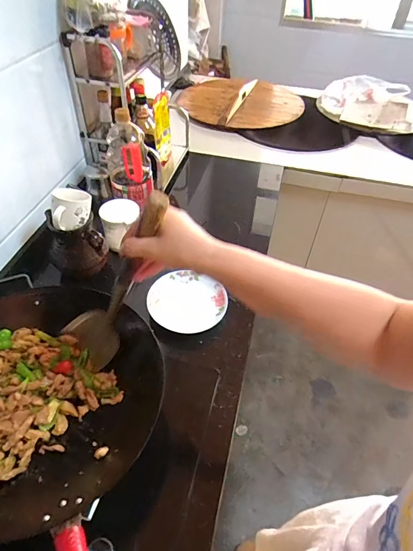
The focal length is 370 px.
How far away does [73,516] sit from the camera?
422 millimetres

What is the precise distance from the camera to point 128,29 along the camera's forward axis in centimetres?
99.3

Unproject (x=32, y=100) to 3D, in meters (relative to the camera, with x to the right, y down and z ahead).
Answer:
(-0.398, -0.400, 0.841)

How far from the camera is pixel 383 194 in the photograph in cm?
125.1

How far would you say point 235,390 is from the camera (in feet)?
2.342

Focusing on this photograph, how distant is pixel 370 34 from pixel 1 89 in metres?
2.327

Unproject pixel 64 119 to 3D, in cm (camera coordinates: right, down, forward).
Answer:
(-37.0, -40.6, 95.9)

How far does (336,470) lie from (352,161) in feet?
3.768

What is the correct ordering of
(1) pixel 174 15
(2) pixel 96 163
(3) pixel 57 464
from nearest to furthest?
(3) pixel 57 464
(2) pixel 96 163
(1) pixel 174 15

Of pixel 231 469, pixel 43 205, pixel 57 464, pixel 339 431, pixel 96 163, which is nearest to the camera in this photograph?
pixel 57 464

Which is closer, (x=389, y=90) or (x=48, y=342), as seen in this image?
(x=48, y=342)

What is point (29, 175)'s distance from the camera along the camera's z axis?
0.858 m

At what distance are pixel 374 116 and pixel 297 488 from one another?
1.422 metres

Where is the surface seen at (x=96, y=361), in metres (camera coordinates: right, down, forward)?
(-0.191, 0.148, 0.634)

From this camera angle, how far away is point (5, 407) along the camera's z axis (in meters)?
0.557

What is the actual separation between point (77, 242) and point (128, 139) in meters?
0.305

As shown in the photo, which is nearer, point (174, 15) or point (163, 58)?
point (163, 58)

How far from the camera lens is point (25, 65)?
0.809 m

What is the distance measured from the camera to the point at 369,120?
1.431 m

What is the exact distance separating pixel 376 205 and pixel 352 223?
16.1 cm

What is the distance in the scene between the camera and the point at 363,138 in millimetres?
1381

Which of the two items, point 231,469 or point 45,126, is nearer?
point 45,126

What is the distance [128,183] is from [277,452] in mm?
1113
